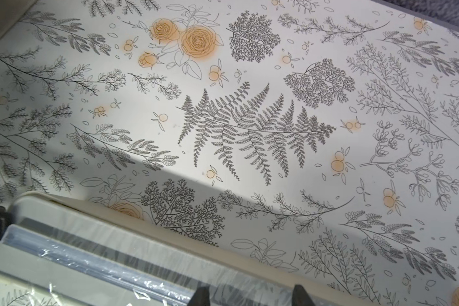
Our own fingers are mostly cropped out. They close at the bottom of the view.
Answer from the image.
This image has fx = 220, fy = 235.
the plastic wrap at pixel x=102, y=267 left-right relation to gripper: left
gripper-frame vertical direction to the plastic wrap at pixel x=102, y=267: down
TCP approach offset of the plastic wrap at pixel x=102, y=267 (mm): 36
